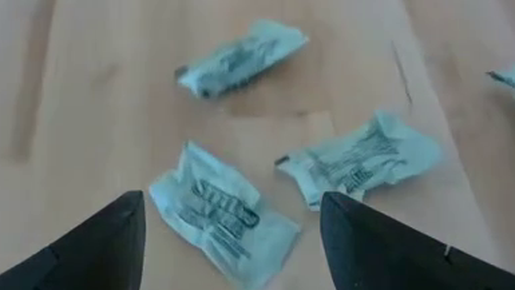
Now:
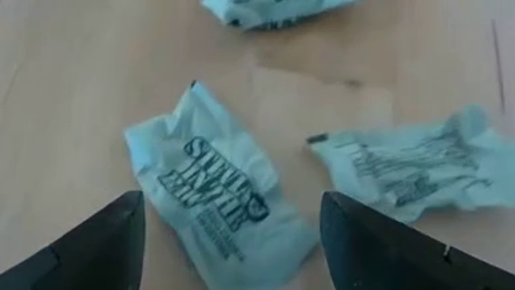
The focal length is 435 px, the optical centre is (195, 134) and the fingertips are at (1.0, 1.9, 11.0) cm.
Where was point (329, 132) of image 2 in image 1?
[289, 153]
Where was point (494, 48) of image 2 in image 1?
[396, 62]
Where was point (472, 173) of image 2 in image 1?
[394, 157]
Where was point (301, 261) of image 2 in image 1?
[289, 249]
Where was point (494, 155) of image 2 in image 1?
[405, 142]
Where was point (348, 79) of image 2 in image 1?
[296, 112]
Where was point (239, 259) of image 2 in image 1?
[247, 257]
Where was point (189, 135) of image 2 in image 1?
[192, 180]
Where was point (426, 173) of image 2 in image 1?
[361, 165]
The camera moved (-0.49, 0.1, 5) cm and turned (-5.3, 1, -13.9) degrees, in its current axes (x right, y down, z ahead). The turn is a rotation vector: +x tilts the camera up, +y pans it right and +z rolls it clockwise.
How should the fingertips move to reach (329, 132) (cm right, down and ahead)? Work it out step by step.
In image 1: (289, 153)
Lens distortion: small
With the camera's turn undone = (289, 153) rotated by (5.3, -1, 13.9) degrees = (279, 134)
Disparity in x = 279 - 329 = -50 px
Pixels from centre = 279 - 195 = 84 px
Depth = (focal length * move right - pixels from centre * move ahead) / disparity = (435 * (-0.49) - 84 * 5) / (-50) = (-213.15 - 420) / (-50) = -633.15 / (-50) = 12.7 cm
Right of the camera = (x - centre x) * depth / focal length = (329 - 195) * 12.7 / 435 = 3.9 cm
Down from the camera = (y - centre y) * depth / focal length = (132 - 134) * 12.7 / 435 = -0.1 cm
From the fingertips = (right, down, depth) - fingertips = (3.9, -0.1, 12.7) - (1.0, 1.9, 11.0) = (2.9, -2.0, 1.7) cm
Between the fingers? no
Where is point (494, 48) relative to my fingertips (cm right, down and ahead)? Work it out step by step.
In image 1: (396, 62)
Lens distortion: small
With the camera's turn undone = (396, 62) rotated by (5.3, -1, 13.9) degrees = (406, 71)
Disparity in x = 406 - 494 = -88 px
Pixels from centre = 406 - 195 = 211 px
Depth = (focal length * move right - pixels from centre * move ahead) / disparity = (435 * (-0.49) - 211 * 5) / (-88) = (-213.15 - 1055) / (-88) = -1268.15 / (-88) = 14.4 cm
Right of the camera = (x - centre x) * depth / focal length = (494 - 195) * 14.4 / 435 = 9.9 cm
Down from the camera = (y - centre y) * depth / focal length = (48 - 134) * 14.4 / 435 = -2.8 cm
From the fingertips = (right, down, depth) - fingertips = (9.9, -2.8, 14.4) - (1.0, 1.9, 11.0) = (8.9, -4.7, 3.4) cm
Between the fingers? no
